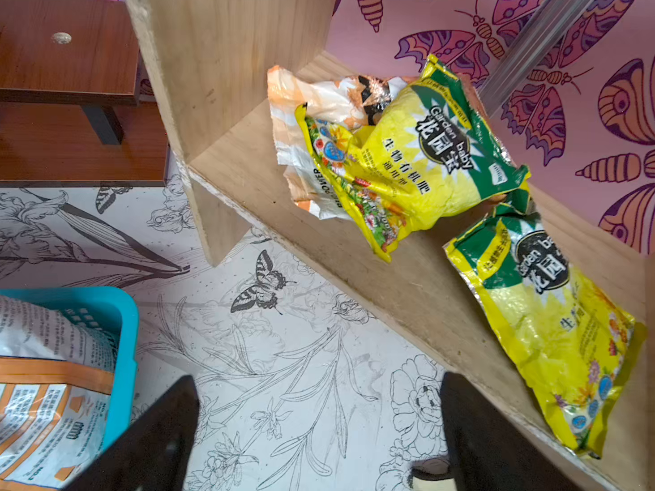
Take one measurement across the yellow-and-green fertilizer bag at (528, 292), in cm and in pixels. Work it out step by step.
True size ≈ 13.9 cm
Edges: (475, 225), (615, 401)
Size in pixels = √((615 − 475)² + (401 − 225)²) = 225 px
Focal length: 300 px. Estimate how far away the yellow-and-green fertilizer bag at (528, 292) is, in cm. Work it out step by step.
Distance from the camera = focal length × true size / size in pixels = 300 × 13.9 / 225 = 18.5 cm
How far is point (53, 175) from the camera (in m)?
0.410
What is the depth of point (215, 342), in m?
0.373
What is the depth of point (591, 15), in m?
0.412
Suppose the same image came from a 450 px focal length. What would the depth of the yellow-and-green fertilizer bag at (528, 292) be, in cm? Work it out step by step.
Distance from the camera = focal length × true size / size in pixels = 450 × 13.9 / 225 = 27.8 cm
